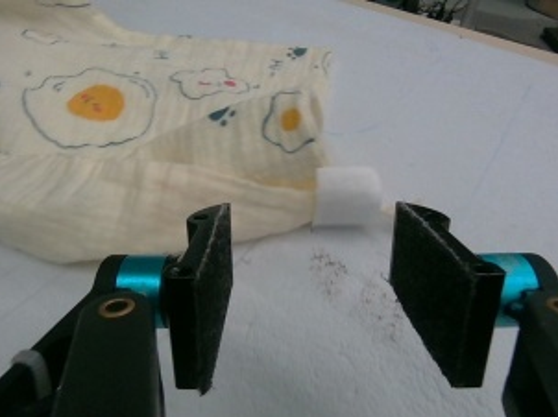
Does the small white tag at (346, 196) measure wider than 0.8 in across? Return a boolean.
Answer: true
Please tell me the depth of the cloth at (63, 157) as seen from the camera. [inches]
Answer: 8 in
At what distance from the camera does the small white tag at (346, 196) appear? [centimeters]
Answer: 19 cm
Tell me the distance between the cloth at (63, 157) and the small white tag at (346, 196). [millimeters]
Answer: 141 mm
